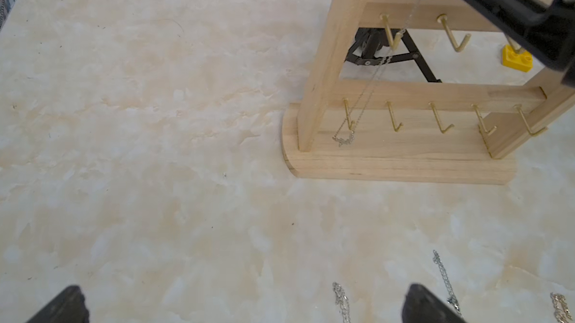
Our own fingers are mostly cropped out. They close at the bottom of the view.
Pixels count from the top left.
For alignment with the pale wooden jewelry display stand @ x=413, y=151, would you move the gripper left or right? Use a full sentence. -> Relative to the gripper, the pale wooden jewelry display stand @ x=413, y=151 is on the right.
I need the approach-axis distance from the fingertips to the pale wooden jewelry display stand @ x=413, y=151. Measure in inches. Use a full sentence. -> The along-axis distance from the fingertips to the pale wooden jewelry display stand @ x=413, y=151 works out to 9.4 inches.
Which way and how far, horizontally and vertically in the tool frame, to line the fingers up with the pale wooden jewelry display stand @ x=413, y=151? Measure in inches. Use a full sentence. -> In the gripper frame, pointing the fingers straight at the pale wooden jewelry display stand @ x=413, y=151 calls for a shift of 7.1 inches to the right and 3.9 inches down.
